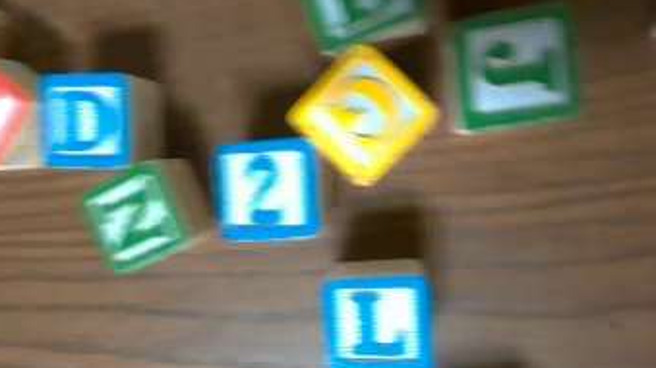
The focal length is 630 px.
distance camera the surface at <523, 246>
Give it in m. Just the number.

0.212

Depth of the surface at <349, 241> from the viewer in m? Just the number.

0.218

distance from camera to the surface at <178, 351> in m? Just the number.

0.228

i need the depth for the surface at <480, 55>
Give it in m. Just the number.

0.181

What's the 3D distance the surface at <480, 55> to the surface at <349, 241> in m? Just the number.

0.074

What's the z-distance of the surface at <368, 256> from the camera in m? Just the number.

0.218

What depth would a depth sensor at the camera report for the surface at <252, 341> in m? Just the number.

0.224

